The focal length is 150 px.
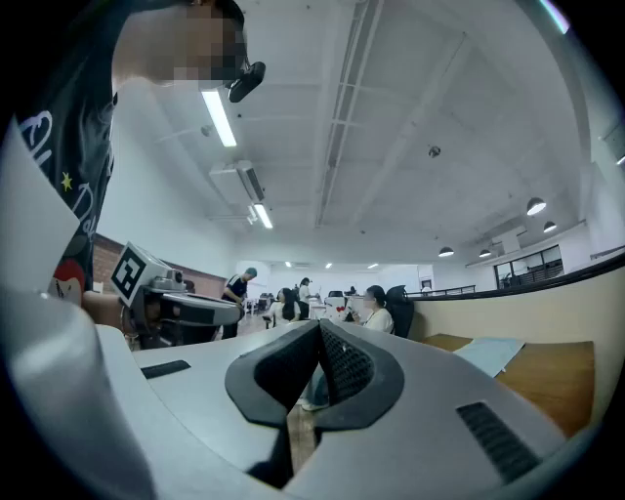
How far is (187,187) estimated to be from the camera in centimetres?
250.5

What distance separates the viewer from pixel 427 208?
12.211 feet

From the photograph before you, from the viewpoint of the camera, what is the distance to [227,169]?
2.053 meters

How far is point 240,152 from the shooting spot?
2.120m

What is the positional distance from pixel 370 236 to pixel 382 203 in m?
1.285

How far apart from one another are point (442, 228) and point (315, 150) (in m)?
5.092

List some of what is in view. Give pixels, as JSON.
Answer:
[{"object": "table", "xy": [561, 375]}, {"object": "towel", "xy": [494, 352]}]

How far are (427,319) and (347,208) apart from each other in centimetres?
369.1

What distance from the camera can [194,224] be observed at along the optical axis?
292.3cm

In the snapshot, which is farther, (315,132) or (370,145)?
(370,145)

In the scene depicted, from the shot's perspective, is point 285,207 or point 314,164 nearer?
point 314,164

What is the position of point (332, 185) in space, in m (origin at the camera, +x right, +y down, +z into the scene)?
(0.290, -1.409, 3.113)

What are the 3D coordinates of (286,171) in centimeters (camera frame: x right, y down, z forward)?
(-67.7, -158.8, 279.2)

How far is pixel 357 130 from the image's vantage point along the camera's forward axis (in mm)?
2011

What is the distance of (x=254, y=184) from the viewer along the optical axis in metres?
2.367

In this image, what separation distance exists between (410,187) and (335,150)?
2.110m

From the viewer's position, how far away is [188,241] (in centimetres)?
275.9

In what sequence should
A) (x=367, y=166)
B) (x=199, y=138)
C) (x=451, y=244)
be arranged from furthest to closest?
1. (x=451, y=244)
2. (x=367, y=166)
3. (x=199, y=138)
